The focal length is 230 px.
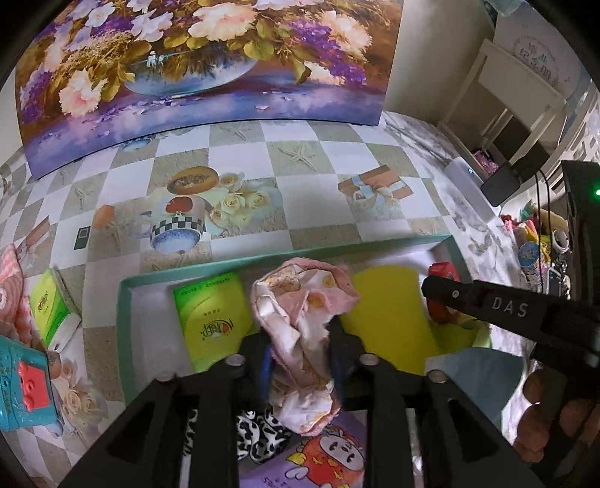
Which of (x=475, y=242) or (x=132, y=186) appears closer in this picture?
(x=132, y=186)

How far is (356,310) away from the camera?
0.143 m

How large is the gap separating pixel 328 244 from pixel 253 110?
0.205 metres

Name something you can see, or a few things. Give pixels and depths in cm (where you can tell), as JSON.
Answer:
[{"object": "teal-rimmed box", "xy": [124, 300], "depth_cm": 12.2}, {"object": "flower painting", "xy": [210, 68]}, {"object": "teal toy", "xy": [23, 383]}, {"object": "yellow cloth", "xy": [386, 315], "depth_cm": 14.4}, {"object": "pink cloth", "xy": [11, 293]}, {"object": "green tissue pack", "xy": [214, 319], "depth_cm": 13.0}]

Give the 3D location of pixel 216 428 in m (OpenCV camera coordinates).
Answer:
(-0.022, 0.045, 0.046)

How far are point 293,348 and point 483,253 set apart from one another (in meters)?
0.299

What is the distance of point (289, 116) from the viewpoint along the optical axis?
27.2 centimetres

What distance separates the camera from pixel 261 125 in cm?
26.0

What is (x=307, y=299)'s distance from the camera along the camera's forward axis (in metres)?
0.108

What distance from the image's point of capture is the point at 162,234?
0.174 m

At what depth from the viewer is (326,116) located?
0.929 ft

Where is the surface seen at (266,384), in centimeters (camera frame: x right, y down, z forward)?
(-1.1, 4.5, 7.2)

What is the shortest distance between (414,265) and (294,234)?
12.1cm

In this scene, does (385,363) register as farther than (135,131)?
No

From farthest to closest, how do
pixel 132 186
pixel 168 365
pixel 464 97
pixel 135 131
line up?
pixel 464 97 → pixel 135 131 → pixel 132 186 → pixel 168 365

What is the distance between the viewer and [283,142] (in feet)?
0.817

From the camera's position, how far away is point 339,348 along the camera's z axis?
0.086m

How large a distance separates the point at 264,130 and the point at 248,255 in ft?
0.575
